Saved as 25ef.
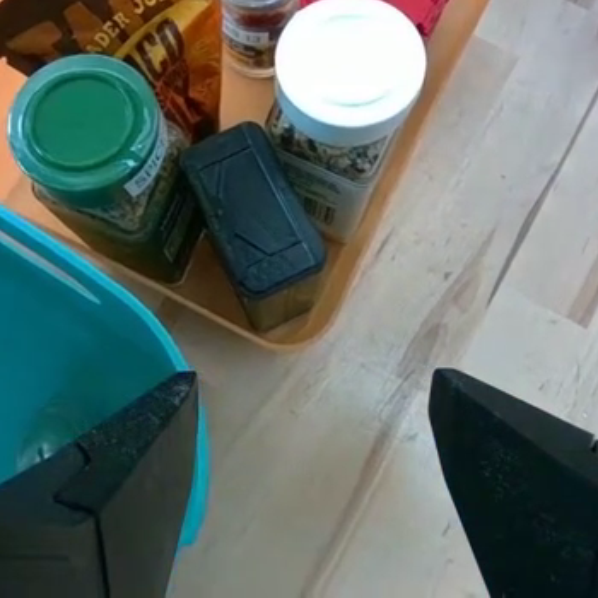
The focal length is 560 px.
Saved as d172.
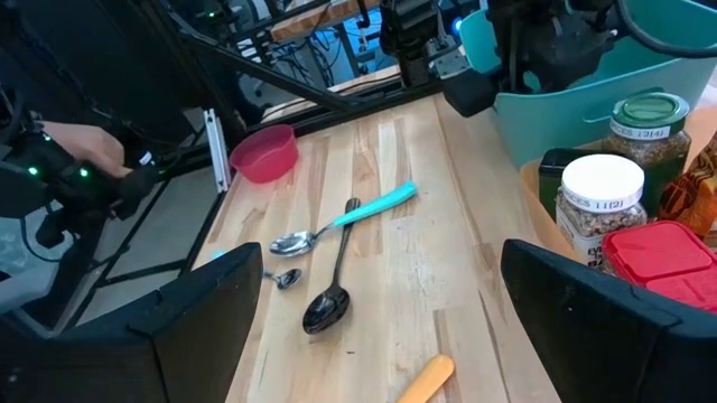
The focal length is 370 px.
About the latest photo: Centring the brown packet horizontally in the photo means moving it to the left.
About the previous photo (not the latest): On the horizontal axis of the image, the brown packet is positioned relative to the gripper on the left.
